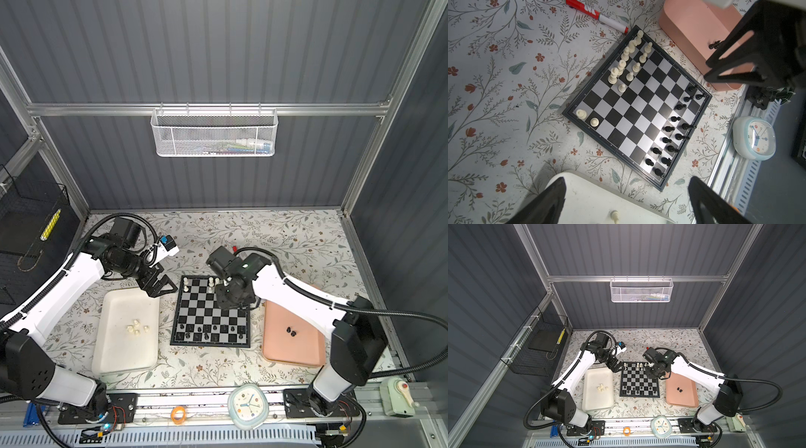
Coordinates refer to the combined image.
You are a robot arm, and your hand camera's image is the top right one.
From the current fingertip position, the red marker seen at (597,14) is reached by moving 0.063 meters left, 0.144 meters up and 0.285 meters forward.
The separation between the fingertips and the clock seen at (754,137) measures 0.390 meters.
